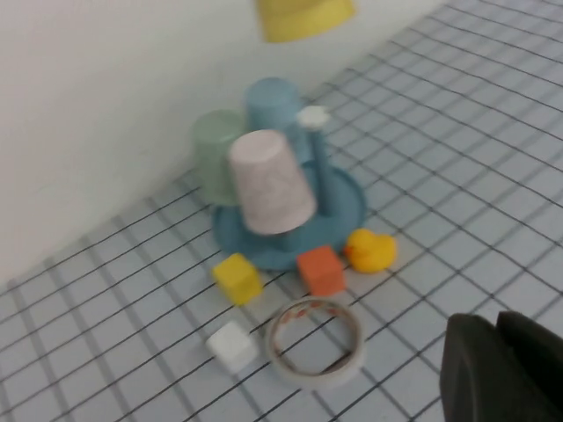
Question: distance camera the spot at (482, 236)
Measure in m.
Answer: Around 0.560m.

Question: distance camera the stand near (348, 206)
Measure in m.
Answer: Around 0.627m.

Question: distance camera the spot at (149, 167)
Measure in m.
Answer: Around 0.671m.

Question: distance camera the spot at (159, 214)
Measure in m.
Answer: Around 0.670m.

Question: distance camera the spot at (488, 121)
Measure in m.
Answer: Around 0.698m.

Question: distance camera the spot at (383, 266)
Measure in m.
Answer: Around 0.548m.

